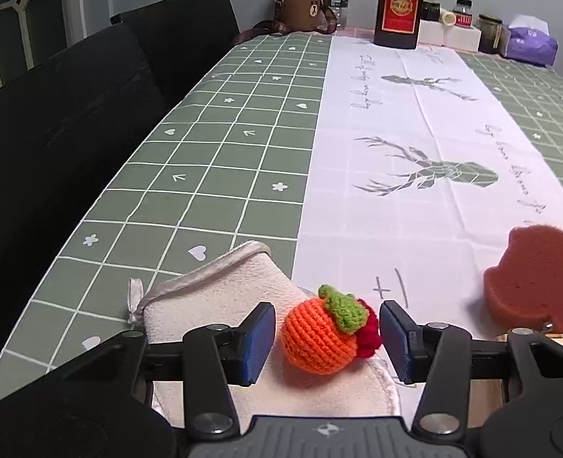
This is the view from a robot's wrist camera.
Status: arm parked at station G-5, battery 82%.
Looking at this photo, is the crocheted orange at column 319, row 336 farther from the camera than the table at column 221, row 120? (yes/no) No.
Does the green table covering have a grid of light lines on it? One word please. Yes
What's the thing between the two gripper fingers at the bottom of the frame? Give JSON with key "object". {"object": "orange knitted or crocheted ball-shaped item with a green top"}
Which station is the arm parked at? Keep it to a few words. Station G-5
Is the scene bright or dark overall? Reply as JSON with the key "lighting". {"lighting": "bright"}
